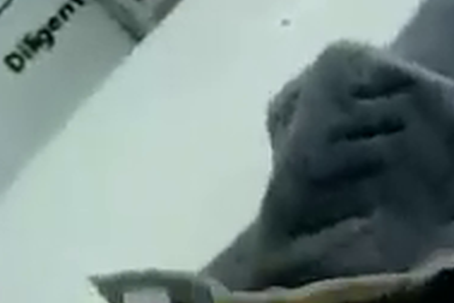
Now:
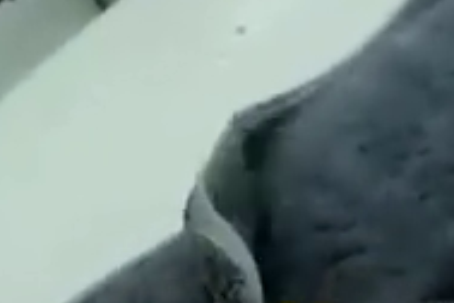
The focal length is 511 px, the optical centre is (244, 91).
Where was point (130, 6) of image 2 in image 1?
[168, 26]
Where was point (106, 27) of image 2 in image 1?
[147, 51]
